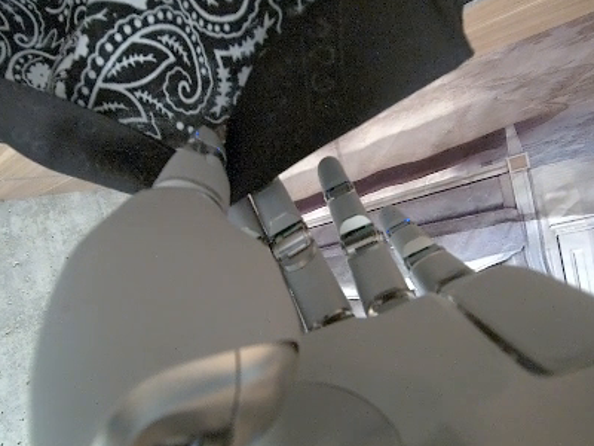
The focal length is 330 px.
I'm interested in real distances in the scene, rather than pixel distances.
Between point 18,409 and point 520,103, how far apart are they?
3.773 feet

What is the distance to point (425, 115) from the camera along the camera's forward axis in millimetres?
650

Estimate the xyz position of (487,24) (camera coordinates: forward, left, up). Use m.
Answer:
(0.458, -0.247, 0.236)

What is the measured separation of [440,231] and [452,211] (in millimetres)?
38

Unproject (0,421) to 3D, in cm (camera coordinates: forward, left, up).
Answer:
(66.5, 64.6, -39.7)

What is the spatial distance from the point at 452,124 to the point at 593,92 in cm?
18.8

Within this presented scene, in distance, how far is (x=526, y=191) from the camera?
0.56 metres

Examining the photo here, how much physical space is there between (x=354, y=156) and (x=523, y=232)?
13.18 inches

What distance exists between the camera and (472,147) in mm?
607

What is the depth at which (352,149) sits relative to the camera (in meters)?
0.73

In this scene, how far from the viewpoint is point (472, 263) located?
0.62 meters

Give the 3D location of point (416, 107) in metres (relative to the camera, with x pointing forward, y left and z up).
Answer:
(0.657, -0.226, 0.201)

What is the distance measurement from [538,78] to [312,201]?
451 mm

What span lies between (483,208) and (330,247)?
31.7cm

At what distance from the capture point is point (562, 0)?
444 millimetres

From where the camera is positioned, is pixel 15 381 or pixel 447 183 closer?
pixel 447 183

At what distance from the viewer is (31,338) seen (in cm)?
73.6

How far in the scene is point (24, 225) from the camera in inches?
29.91

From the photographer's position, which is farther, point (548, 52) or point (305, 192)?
point (305, 192)

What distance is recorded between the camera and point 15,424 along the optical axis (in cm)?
68.7
